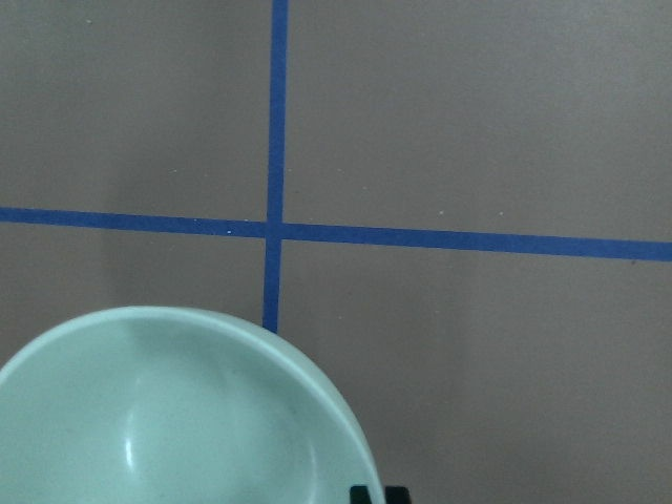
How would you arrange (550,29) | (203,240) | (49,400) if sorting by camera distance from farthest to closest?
(203,240) > (550,29) > (49,400)

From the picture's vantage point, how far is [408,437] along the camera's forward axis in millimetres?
278

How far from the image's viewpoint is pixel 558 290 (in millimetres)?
261

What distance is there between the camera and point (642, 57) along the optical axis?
252mm

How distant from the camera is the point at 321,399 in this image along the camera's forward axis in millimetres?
172

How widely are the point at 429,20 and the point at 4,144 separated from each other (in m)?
0.290

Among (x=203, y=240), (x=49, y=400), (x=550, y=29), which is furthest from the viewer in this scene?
(x=203, y=240)

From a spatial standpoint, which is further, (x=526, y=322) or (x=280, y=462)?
(x=526, y=322)

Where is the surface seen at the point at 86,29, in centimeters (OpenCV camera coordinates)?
(-16.3, -14.4, 31.5)

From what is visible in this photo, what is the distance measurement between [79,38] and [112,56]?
1.12 inches

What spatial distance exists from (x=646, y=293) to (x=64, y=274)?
349mm

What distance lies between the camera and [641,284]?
25.4 cm

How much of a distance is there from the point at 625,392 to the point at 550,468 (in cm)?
5.7

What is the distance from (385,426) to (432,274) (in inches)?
3.63

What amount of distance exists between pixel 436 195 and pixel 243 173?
4.57 inches

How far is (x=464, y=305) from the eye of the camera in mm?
271

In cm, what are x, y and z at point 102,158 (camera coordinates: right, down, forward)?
(-15.1, -6.0, 31.3)

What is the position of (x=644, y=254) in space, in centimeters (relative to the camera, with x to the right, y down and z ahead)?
(16.1, 0.2, 25.3)

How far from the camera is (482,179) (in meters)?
0.268

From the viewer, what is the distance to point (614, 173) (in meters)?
0.255

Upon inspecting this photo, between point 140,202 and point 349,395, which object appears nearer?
point 349,395

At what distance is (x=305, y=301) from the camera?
0.288 meters

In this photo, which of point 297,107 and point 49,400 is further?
point 297,107
